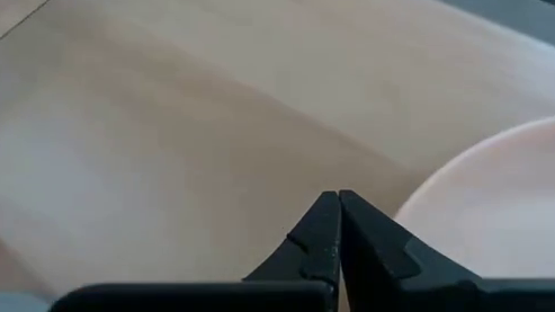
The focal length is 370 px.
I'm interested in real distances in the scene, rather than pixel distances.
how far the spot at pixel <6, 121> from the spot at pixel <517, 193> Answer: Approx. 20.7 centimeters
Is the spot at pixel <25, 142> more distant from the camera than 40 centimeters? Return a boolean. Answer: False
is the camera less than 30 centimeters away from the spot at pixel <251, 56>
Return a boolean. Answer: True
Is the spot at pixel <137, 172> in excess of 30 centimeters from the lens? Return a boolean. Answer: False
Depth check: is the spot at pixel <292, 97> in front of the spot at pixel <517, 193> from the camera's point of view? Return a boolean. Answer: False
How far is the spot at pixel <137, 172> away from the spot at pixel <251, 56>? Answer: Approx. 7.0 centimeters
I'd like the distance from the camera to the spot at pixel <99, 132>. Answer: Approx. 16.1 centimeters
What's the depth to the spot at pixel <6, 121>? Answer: Approx. 16.9 centimeters
